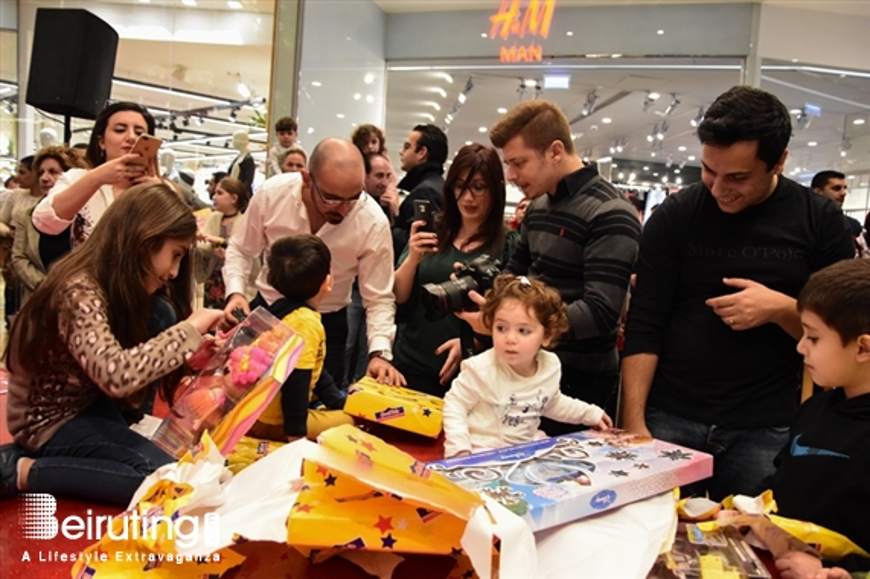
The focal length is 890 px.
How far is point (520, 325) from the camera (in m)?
2.055
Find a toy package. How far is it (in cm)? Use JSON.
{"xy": [576, 474], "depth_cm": 160.0}
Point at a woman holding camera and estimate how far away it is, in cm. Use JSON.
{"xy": [436, 265], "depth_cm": 274.4}
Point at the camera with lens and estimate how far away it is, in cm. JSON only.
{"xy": [460, 288], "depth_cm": 229.8}
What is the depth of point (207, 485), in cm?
147.9
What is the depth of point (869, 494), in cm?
161.0
